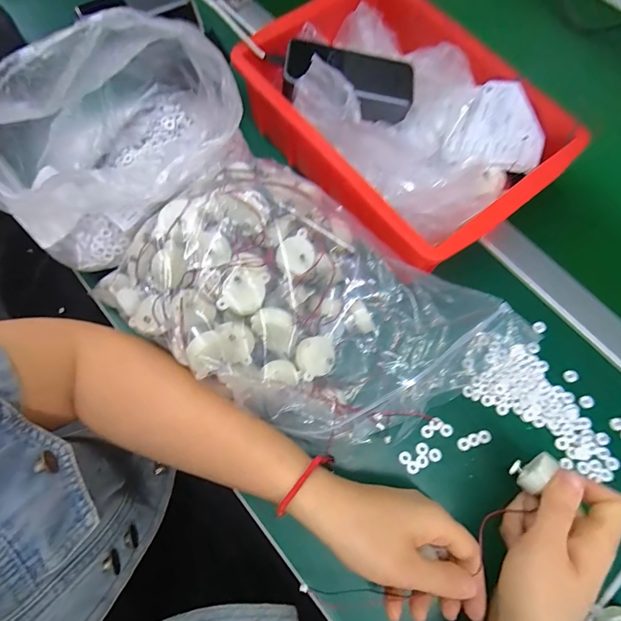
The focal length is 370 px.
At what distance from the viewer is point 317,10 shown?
0.370 m

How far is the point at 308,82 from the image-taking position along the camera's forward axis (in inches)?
13.01

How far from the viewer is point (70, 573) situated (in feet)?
0.742

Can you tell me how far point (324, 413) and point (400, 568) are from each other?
11.2 cm

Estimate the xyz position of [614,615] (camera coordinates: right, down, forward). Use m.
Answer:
(0.236, 0.237, 0.283)

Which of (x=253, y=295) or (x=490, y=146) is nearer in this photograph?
(x=253, y=295)

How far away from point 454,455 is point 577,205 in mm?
529

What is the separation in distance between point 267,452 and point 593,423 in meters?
0.302

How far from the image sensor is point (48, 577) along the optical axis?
0.707ft

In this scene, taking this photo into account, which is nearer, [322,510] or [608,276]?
[322,510]

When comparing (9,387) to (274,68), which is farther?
(274,68)

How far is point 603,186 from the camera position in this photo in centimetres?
60.2

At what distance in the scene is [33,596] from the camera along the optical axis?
0.680 ft

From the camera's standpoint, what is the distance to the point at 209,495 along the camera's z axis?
65.5cm

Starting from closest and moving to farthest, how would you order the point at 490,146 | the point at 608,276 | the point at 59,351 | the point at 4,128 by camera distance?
the point at 59,351, the point at 4,128, the point at 490,146, the point at 608,276

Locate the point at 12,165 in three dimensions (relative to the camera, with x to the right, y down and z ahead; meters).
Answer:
(-0.261, -0.127, 0.319)

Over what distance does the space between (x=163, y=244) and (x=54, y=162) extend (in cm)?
15.2

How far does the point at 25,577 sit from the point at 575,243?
785mm

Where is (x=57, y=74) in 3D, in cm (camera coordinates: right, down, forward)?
(-16.3, -15.2, 23.5)

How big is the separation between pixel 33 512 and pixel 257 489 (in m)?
0.132

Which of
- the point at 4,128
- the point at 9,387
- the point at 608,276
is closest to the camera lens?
the point at 9,387

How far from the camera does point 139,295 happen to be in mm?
309

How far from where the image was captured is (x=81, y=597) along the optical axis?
22.6 centimetres
